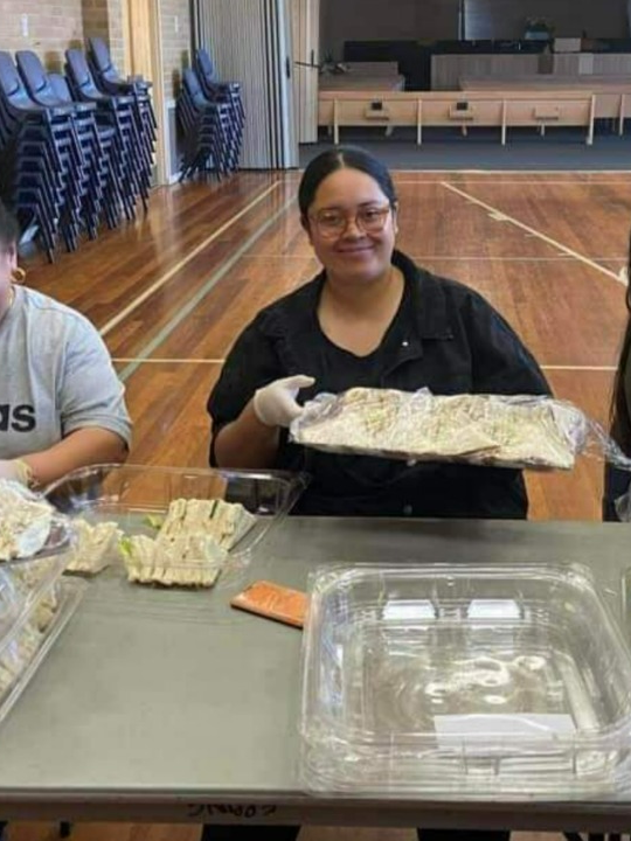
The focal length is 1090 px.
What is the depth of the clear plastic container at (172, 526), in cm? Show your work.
Edges: (43, 494), (290, 508)
True size ≈ 34.9 cm
Size in the image = √((290 − 43)² + (508 − 494)²) = 247 px
Distance from the camera = focal length × true size / size in the image = 1090 × 34.9 / 247 = 154.0 cm
